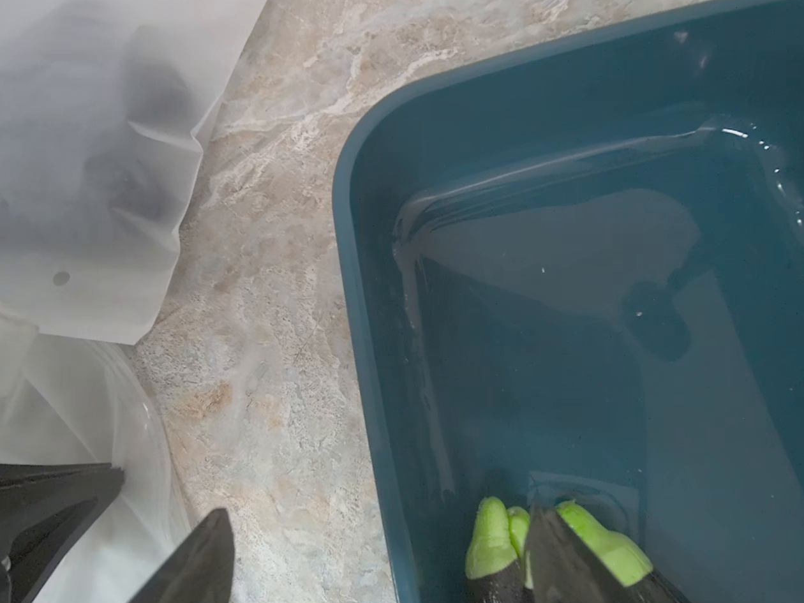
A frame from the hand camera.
The end effector reaches the blue bin located at [672, 225] with its fingertips after moving 0.154 meters to the right, 0.011 meters up and 0.155 meters forward.
